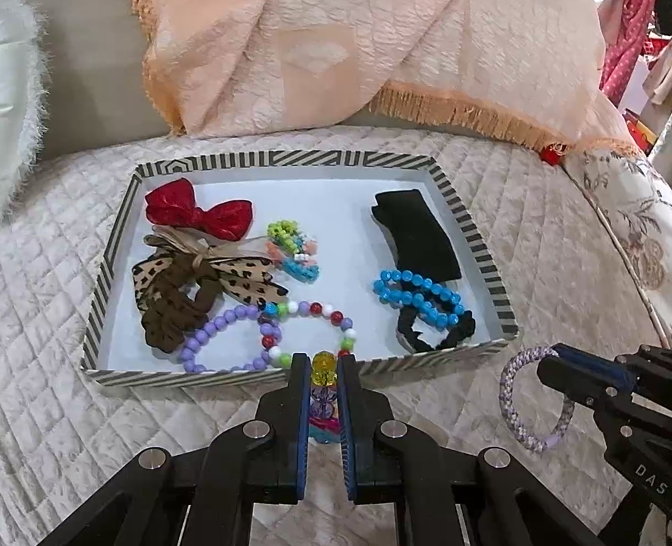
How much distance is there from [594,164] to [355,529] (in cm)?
68.4

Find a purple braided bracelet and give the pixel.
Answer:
(517, 393)

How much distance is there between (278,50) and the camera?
1.150 feet

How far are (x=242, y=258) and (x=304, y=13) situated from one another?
313 millimetres

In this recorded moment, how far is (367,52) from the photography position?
34.8 centimetres

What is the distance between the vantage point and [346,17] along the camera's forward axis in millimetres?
324

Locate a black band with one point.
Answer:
[416, 240]

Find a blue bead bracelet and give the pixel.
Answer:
[416, 297]

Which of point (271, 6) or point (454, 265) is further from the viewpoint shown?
point (271, 6)

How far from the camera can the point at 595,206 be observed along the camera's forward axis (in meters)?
0.468

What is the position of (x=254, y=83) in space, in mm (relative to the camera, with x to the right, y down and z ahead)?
(-102, -245, 377)

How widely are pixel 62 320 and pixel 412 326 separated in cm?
31.1

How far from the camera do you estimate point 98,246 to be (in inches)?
11.07

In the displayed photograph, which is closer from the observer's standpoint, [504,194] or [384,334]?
[384,334]

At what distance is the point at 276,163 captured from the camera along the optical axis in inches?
13.30

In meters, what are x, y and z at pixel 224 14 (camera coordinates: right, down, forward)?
(-0.121, -0.296, 0.285)

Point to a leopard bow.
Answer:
(194, 278)

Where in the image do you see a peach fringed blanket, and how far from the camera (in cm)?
(380, 27), 32.7 cm

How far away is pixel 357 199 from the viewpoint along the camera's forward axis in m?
0.349

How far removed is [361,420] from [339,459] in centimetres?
14.4

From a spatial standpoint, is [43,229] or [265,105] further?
[265,105]

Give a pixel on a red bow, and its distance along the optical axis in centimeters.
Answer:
(200, 215), 28.2 centimeters

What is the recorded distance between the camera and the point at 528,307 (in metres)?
0.299
